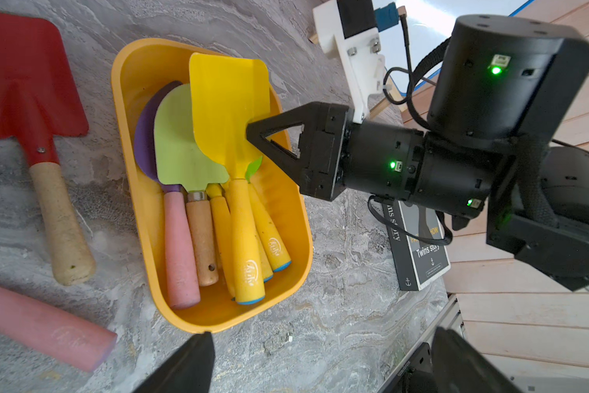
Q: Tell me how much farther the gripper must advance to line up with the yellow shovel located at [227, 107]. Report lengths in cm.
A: 17.0 cm
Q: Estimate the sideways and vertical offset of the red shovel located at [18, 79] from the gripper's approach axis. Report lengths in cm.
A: left: 23.7 cm, then up: 7.0 cm
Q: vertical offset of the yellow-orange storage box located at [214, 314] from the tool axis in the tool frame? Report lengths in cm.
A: down: 10.5 cm
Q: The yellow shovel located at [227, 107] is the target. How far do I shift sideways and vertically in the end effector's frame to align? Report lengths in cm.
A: left: 8.2 cm, then up: 4.7 cm
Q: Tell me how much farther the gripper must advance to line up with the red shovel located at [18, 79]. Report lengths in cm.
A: 15.7 cm
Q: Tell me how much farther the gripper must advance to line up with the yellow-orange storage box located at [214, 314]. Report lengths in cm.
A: 9.8 cm
